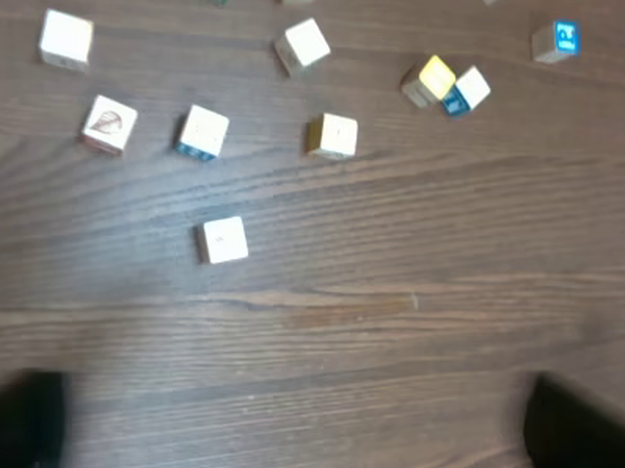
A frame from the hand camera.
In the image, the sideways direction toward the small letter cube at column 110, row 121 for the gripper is left.
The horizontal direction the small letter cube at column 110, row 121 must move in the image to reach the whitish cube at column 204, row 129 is right.
